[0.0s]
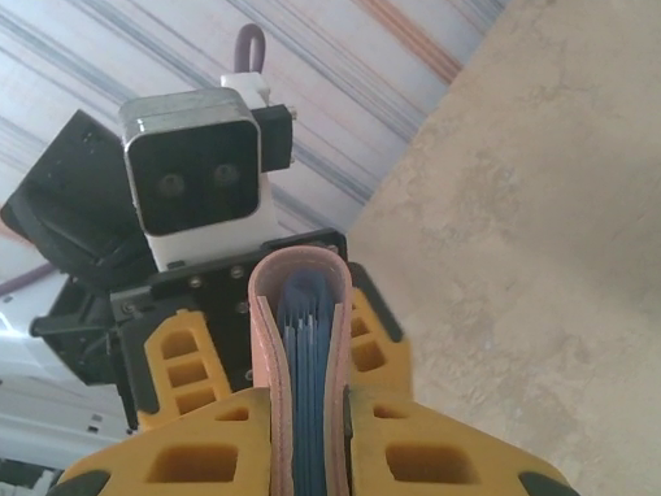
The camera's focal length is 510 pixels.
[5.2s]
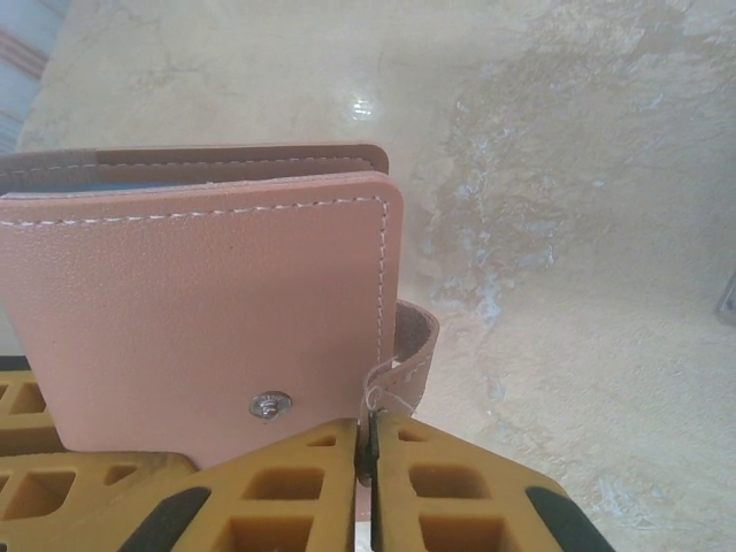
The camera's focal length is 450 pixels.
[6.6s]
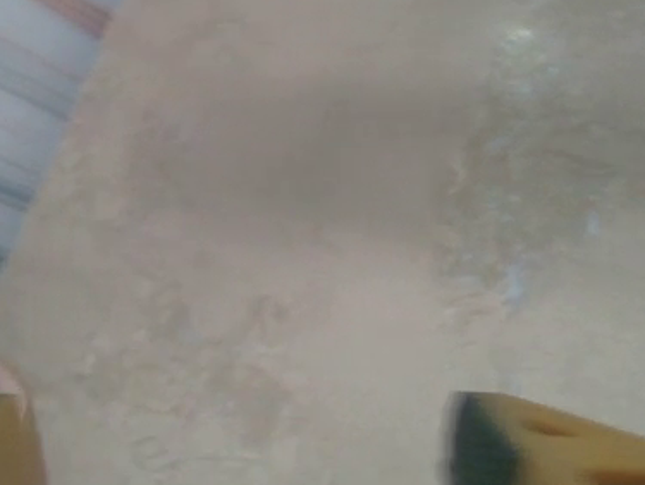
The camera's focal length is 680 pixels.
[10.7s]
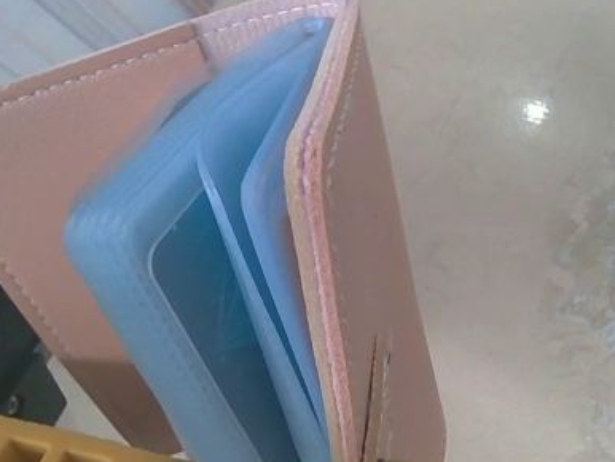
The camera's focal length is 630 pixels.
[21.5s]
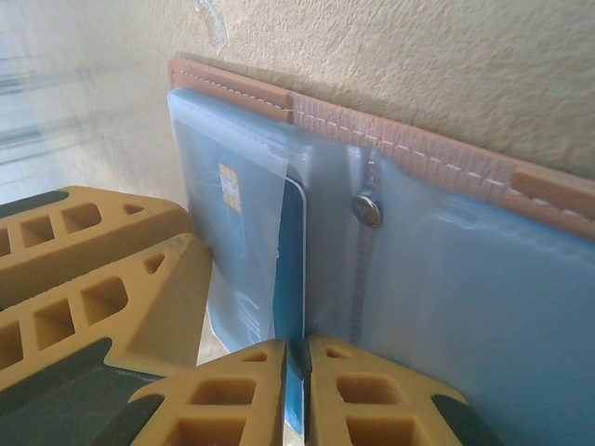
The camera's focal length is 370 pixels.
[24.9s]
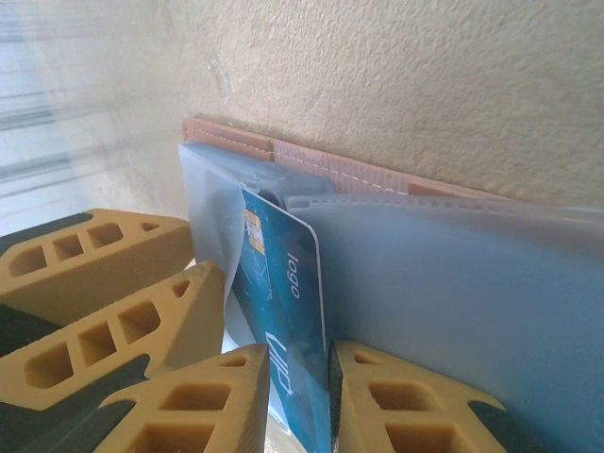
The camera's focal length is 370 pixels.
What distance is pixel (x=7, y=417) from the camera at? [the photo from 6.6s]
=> 3.2 inches.
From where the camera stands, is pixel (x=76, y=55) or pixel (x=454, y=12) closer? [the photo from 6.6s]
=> Pixel (x=454, y=12).
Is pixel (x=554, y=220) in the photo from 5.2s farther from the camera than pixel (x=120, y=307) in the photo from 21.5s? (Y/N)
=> Y.
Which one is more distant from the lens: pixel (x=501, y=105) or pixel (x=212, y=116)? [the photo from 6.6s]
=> Pixel (x=212, y=116).
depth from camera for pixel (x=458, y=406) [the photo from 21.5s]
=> 2.4 inches.
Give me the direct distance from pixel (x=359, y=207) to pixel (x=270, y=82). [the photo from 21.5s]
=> 1.4 inches.
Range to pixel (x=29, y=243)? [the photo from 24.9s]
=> 4.9 inches.
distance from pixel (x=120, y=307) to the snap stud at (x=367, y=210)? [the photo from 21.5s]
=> 2.9 inches.
